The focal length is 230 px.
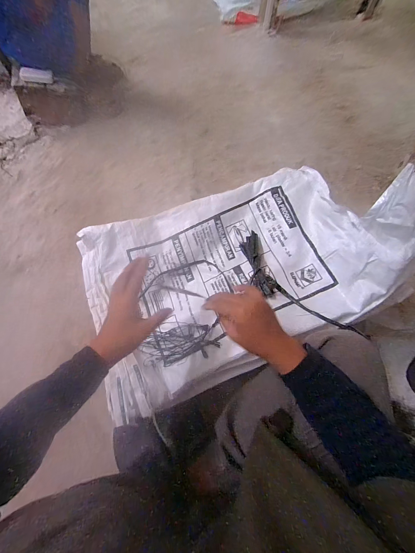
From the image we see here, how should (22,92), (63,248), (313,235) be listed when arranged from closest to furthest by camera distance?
(313,235) → (63,248) → (22,92)

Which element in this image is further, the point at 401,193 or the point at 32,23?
the point at 32,23

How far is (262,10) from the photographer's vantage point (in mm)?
1207

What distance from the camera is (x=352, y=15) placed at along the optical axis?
140.0cm

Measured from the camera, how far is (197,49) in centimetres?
120.4

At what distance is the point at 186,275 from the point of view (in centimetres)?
59.0

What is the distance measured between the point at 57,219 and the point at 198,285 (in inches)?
22.19

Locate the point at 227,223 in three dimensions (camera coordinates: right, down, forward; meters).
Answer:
(0.052, -0.139, 0.605)

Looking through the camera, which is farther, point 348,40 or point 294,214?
point 348,40

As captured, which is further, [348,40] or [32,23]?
[348,40]

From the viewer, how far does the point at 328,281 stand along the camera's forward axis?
1.701 ft

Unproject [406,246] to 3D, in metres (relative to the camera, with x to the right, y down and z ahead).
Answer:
(0.360, -0.054, 0.419)

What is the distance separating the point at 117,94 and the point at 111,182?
0.49 metres

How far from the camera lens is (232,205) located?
1.979 feet

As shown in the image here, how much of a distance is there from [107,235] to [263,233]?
0.38m

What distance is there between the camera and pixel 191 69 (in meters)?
1.13

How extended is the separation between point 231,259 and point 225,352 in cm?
22.9

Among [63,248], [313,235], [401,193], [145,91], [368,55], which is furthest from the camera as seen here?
[368,55]

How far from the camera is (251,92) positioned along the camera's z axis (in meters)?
1.05

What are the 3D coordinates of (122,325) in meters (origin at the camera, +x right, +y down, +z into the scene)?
(-0.111, 0.064, 0.305)

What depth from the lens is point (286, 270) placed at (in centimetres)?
55.1

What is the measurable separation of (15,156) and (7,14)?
0.43 metres

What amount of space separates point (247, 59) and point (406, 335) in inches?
55.22
